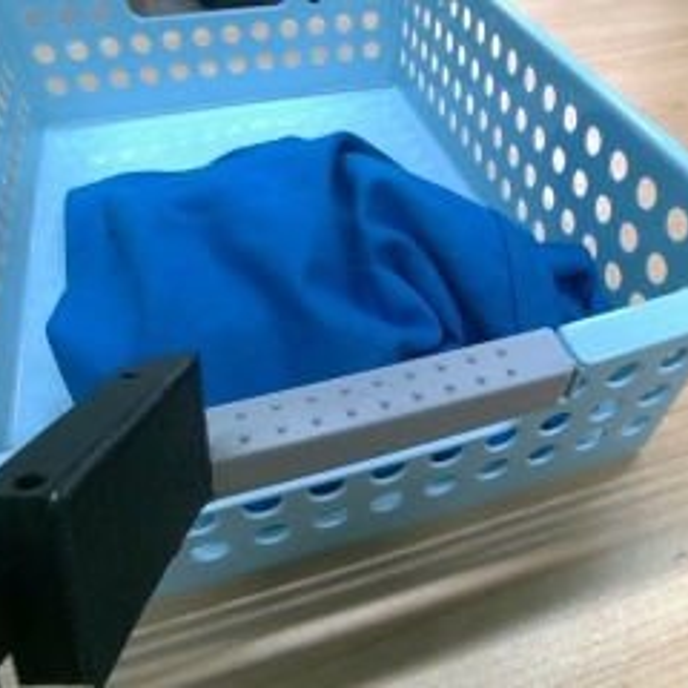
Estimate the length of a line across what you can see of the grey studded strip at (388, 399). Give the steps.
Actual size ≈ 1.5 cm
Endpoints: (381, 371), (401, 449)
Apparent size = √((401 - 381)² + (449 - 371)²) = 81 px
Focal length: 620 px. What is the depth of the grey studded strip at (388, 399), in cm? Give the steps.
Depth = focal length × actual size / apparent size = 620 × 1.5 / 81 = 11.5 cm
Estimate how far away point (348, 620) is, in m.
0.163
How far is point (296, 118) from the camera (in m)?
0.335
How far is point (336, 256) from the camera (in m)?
0.156
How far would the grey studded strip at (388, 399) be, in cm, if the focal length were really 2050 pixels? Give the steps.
Depth = focal length × actual size / apparent size = 2050 × 1.5 / 81 = 38.0 cm
